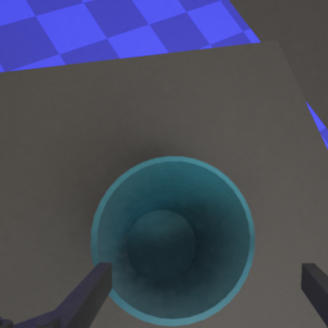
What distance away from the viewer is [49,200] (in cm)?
24.3

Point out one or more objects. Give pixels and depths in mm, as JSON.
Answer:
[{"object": "cup", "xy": [173, 240], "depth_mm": 237}]

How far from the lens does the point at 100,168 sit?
0.255 meters

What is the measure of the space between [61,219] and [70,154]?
5.5cm

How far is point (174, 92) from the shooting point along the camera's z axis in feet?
0.944

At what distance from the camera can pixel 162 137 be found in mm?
271

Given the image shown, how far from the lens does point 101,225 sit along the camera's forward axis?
15.9 cm

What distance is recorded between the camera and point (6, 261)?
22.6cm

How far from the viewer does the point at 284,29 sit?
5.282ft

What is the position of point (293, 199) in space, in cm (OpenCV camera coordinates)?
(12.4, 3.4, 26.4)

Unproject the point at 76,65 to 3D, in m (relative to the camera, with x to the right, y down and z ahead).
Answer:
(-0.080, -0.093, 0.285)

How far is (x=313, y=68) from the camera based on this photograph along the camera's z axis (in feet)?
5.065
